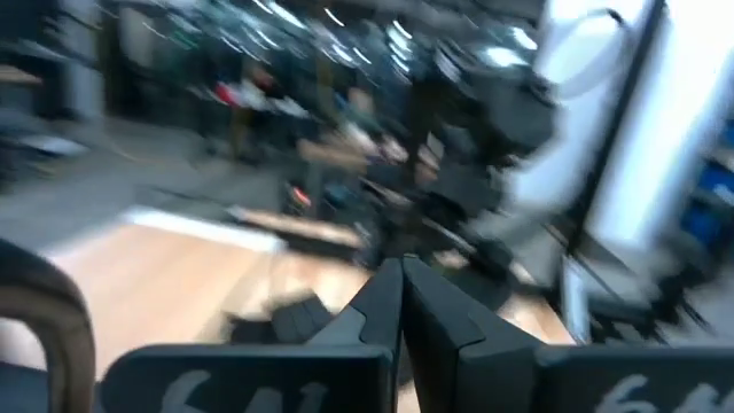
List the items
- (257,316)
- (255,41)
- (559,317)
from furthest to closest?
(255,41) → (559,317) → (257,316)

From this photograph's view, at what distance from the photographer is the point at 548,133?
34.0cm

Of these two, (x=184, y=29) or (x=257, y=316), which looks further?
(x=184, y=29)

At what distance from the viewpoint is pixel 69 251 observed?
0.382m

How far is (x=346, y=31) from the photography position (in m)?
3.903

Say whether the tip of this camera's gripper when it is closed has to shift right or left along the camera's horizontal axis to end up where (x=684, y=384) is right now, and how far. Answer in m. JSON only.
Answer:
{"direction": "right", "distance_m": 0.020}

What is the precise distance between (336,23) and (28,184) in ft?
10.198

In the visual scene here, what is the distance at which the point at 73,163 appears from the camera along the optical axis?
354.8cm

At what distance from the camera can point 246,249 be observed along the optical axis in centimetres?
46.4

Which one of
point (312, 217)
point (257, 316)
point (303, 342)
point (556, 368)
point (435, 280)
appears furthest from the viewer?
point (312, 217)

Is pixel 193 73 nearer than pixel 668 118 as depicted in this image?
No

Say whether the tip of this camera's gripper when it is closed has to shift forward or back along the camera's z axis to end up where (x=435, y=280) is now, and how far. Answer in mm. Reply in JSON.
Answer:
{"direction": "back", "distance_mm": 22}

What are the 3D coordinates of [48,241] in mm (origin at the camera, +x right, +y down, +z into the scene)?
(-1933, 191, 2211)

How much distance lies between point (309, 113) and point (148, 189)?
6.038 ft

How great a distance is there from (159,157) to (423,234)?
15.058 ft

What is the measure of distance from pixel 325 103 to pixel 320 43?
2.095ft

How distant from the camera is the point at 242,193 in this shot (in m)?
3.725

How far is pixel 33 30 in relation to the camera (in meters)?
3.369

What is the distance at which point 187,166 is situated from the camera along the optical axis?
13.653 feet

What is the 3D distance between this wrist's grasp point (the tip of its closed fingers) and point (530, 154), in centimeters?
28.1

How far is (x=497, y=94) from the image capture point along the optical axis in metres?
0.344

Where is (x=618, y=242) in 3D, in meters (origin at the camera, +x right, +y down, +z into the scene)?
(2.933, 0.386, 4.335)

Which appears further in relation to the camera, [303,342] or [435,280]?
[303,342]

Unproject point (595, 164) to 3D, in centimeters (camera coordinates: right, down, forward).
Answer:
(44.6, -8.9, 72.6)

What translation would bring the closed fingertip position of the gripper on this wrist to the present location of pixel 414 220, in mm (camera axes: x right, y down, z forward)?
(38, -7, 288)

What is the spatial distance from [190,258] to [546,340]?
61.3 centimetres

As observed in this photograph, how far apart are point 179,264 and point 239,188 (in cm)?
360.3
